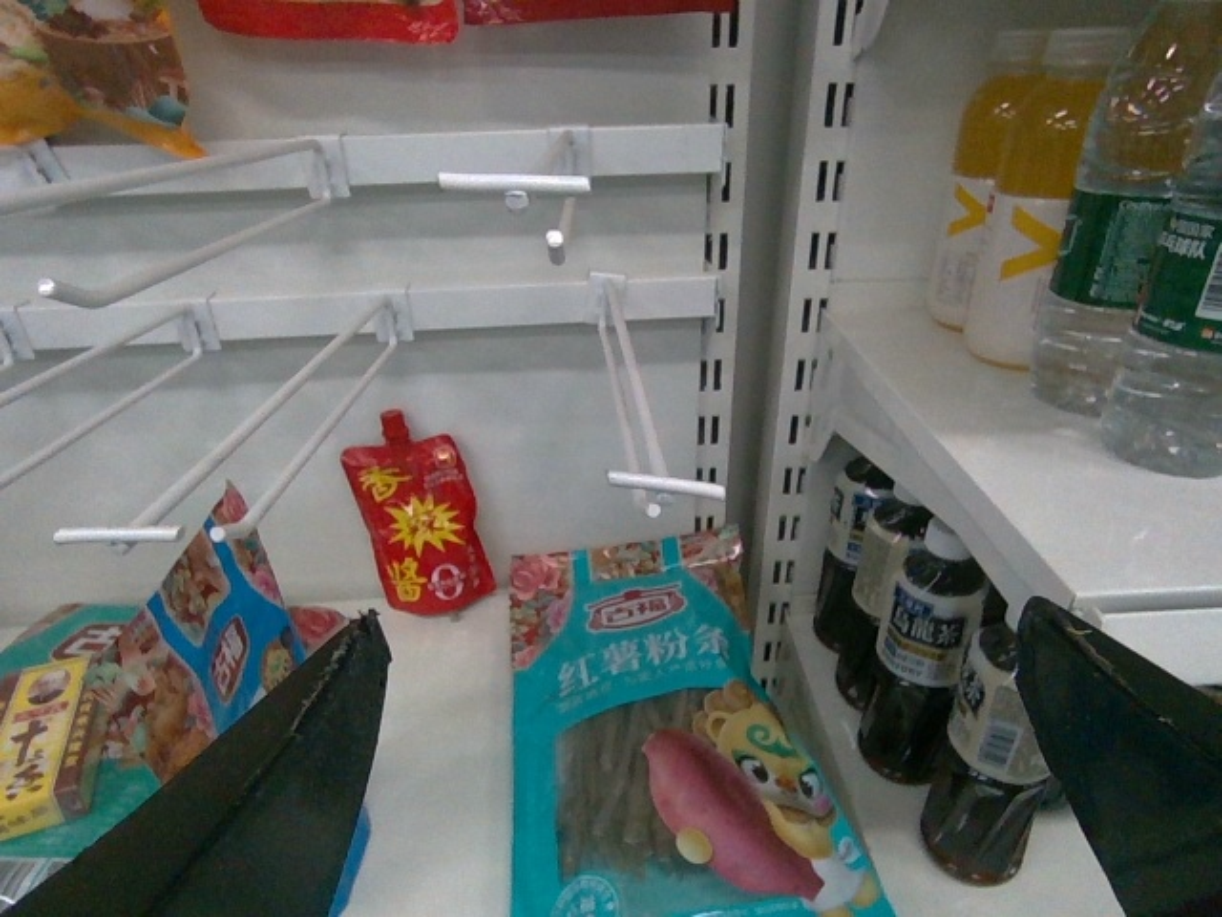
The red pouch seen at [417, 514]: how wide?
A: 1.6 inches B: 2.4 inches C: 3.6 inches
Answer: C
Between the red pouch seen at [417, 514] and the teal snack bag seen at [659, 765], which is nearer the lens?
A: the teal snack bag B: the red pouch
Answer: A
